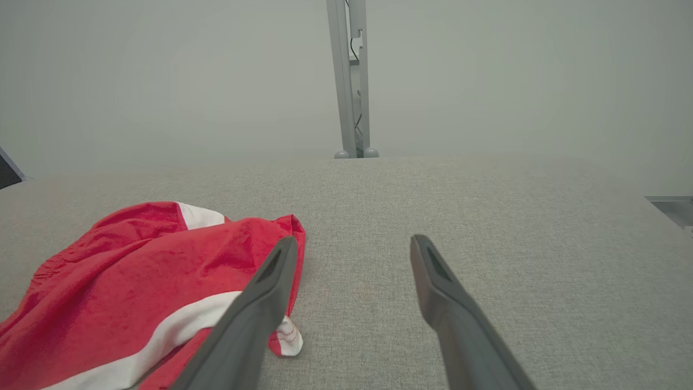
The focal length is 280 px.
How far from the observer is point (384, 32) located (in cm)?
59.8

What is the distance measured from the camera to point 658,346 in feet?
0.557

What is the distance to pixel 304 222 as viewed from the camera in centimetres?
30.0

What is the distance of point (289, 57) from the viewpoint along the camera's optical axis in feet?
2.059

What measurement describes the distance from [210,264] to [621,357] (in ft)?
0.933

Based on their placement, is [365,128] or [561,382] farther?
[365,128]

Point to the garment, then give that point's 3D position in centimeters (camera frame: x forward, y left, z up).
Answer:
[144,282], at (19.7, 14.6, -6.3)

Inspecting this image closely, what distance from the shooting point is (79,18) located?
1.937 feet

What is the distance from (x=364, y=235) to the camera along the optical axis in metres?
0.277

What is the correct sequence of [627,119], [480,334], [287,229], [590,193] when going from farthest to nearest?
1. [627,119]
2. [590,193]
3. [287,229]
4. [480,334]

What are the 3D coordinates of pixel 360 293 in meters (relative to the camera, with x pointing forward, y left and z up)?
(0.220, -0.011, -0.079)

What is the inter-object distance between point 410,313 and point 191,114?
0.714 m

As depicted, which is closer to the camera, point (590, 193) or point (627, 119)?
point (590, 193)

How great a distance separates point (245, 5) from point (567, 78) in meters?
0.690

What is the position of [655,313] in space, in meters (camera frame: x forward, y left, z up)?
(0.191, -0.233, -0.088)

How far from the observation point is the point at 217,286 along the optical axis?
17.8cm

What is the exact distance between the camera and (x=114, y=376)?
0.174 metres

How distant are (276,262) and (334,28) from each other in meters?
0.624
